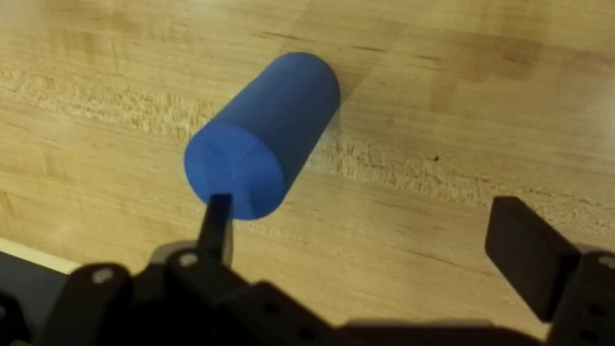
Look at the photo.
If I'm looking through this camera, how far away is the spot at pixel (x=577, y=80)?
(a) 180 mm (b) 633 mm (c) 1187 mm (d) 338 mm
(a)
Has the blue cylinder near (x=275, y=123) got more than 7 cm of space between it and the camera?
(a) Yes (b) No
(a)
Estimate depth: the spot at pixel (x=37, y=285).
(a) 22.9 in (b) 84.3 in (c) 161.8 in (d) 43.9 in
(b)
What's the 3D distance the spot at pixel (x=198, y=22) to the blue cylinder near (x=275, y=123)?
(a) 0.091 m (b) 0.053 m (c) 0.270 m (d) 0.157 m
(a)
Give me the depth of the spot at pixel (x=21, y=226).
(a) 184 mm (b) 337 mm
(b)
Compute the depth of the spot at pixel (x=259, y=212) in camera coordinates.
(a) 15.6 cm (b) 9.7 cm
(a)
